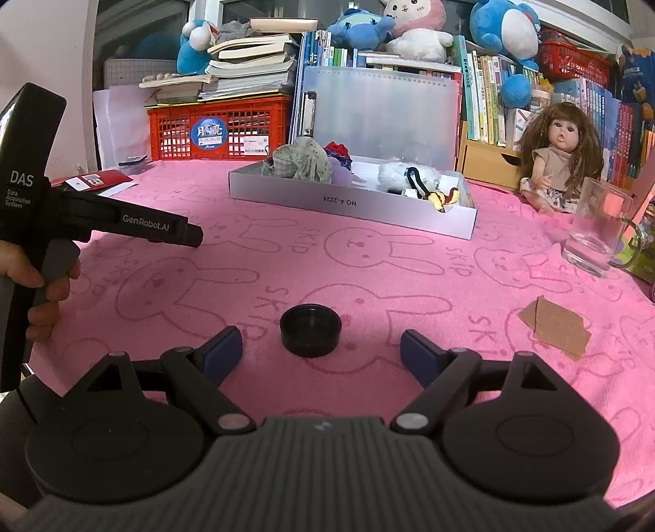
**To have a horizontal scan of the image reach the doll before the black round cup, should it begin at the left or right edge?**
right

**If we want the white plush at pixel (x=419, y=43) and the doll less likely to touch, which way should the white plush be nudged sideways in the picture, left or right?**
left

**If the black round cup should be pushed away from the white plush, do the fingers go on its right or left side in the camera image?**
right

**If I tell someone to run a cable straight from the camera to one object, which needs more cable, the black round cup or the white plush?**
the white plush

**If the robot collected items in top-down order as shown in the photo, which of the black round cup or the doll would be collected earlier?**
the doll

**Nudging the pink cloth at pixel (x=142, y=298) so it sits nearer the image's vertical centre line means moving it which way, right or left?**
right

